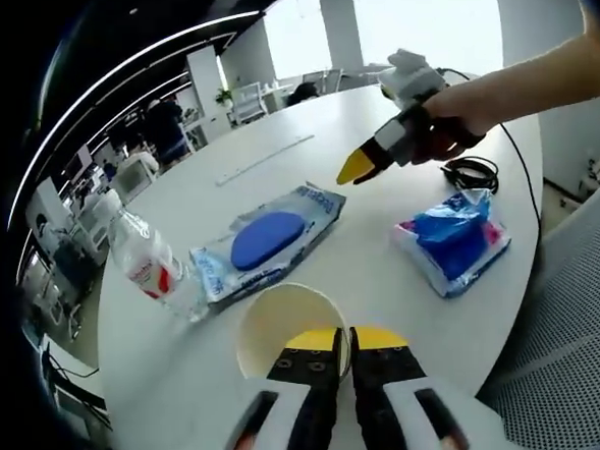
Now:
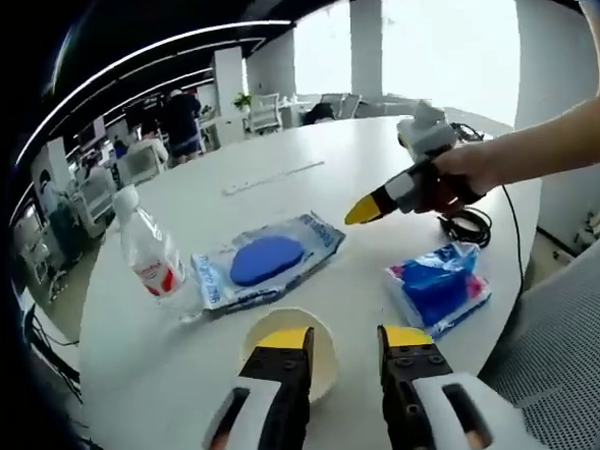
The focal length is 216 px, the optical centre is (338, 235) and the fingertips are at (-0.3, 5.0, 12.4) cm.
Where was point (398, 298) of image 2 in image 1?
[414, 253]
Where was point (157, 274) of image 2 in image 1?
[151, 275]
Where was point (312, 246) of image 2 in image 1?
[312, 216]
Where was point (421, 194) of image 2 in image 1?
[415, 142]
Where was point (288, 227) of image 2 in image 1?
[285, 202]
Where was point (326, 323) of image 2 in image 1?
[331, 297]
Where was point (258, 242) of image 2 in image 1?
[256, 223]
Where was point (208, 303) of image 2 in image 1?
[212, 296]
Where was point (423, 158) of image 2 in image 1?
[411, 103]
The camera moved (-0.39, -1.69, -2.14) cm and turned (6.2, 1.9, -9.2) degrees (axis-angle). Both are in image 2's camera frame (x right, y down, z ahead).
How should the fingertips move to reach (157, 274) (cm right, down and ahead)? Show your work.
Match in image 1: (151, 275)
Lens distortion: too large to triangulate
Estimated depth ≈ 15.5 cm
Right of the camera ≈ -18.0 cm
Down from the camera ≈ 3.8 cm
Offset = (right, down, depth) - fingertips = (-18.0, 3.8, 15.5) - (-0.3, 5.0, 12.4) = (-17.7, -1.2, 3.1) cm
Between the fingers? no
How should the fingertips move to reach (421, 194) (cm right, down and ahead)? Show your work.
Match in image 1: (415, 142)
Lens distortion: too large to triangulate
Estimated depth ≈ 24.4 cm
Right of the camera ≈ 9.9 cm
Down from the camera ≈ -4.9 cm
Offset = (right, down, depth) - fingertips = (9.9, -4.9, 24.4) - (-0.3, 5.0, 12.4) = (10.2, -9.9, 12.0) cm
Between the fingers? no
